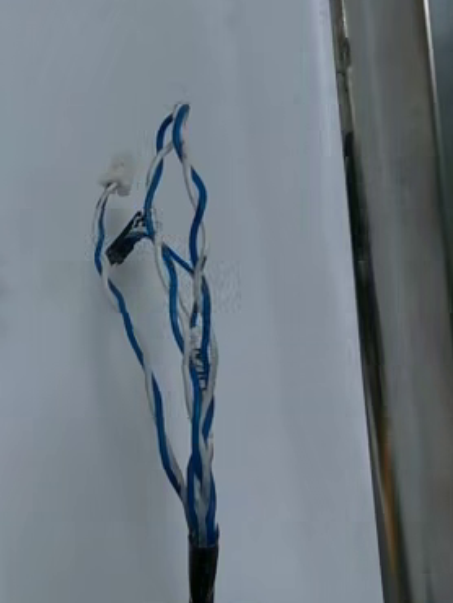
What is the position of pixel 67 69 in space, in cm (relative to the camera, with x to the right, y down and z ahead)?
(-3.9, -5.6, 15.5)

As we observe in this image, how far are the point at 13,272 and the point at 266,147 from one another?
0.232 ft

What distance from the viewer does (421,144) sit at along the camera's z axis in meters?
0.140

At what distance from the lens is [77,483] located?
167 mm

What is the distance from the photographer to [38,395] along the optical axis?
0.164 metres

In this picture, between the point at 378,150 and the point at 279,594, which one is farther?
the point at 279,594

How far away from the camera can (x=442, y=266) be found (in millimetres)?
142

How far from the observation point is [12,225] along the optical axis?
15.8 centimetres

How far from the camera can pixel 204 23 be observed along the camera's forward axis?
157 mm

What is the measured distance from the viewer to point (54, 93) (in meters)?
0.156

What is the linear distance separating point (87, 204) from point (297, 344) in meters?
0.065

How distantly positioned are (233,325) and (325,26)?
0.254ft

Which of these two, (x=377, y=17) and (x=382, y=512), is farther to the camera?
(x=382, y=512)

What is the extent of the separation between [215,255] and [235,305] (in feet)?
0.046

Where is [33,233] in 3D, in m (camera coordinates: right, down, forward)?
(-0.048, -0.017, 0.159)

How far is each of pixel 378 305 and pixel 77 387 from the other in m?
0.080

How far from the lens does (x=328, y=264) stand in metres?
0.167

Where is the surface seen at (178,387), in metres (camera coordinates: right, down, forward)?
(-0.013, 0.022, 0.167)

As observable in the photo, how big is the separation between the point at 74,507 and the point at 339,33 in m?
0.139

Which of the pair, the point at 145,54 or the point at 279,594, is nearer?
the point at 145,54

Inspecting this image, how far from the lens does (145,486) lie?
169 millimetres
